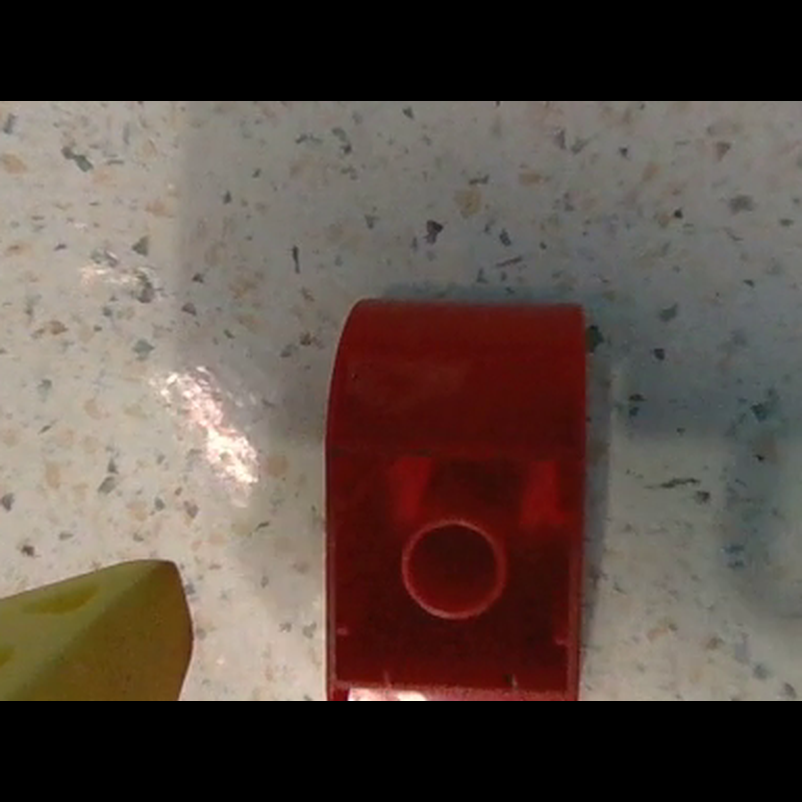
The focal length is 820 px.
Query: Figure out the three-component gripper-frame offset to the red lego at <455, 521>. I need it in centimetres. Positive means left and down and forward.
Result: +0.7, -0.4, +0.9
